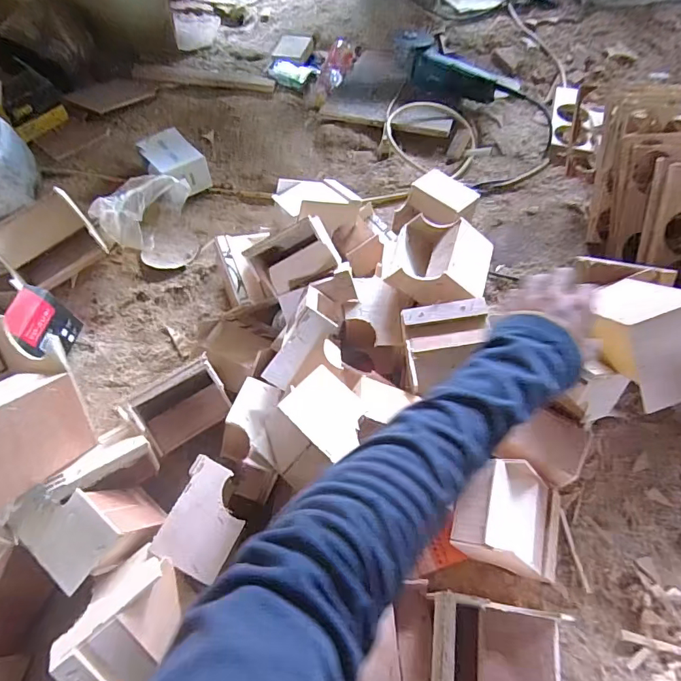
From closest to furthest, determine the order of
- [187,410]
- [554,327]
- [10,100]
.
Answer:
[554,327], [187,410], [10,100]

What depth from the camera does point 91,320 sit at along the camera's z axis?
27.87 inches

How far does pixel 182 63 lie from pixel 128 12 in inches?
5.56

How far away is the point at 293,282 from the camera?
2.085 feet

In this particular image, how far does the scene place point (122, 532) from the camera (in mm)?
447

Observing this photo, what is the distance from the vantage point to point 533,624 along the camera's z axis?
1.403 ft

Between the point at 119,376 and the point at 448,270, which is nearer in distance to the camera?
the point at 448,270

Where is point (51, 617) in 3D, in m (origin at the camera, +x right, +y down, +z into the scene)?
(-0.309, 0.295, 0.498)

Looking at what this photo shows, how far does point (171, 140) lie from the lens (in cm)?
86.0

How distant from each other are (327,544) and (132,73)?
1211 millimetres

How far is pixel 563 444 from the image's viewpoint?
0.53 m

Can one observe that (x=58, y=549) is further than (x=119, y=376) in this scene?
No

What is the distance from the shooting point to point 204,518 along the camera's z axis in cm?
46.8

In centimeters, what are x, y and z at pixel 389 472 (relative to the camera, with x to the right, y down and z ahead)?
(3.1, 8.1, 28.9)

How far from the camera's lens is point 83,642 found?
15.22 inches

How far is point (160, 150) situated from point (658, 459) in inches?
35.99

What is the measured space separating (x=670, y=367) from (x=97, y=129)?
1.09 meters

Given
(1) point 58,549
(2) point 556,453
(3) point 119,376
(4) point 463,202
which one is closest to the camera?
(1) point 58,549

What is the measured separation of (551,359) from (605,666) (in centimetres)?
35.9

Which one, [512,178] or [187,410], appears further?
[512,178]

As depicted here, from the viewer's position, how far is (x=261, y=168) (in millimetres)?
911

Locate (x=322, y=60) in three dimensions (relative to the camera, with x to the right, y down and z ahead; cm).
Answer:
(-4.2, -65.8, 109.8)

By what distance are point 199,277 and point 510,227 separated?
1.775 feet
